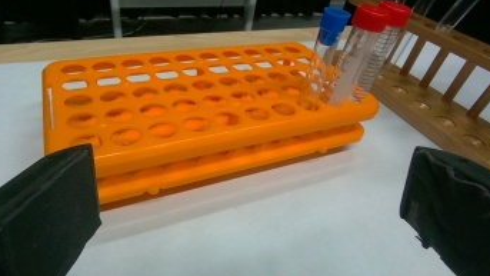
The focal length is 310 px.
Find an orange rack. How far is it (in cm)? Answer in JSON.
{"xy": [189, 116], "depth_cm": 20.7}
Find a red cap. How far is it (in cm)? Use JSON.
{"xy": [370, 19], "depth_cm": 19.0}
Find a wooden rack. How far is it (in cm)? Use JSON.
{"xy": [452, 125], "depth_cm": 30.2}
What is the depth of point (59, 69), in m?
0.235
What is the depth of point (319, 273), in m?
0.184
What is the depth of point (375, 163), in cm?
26.5
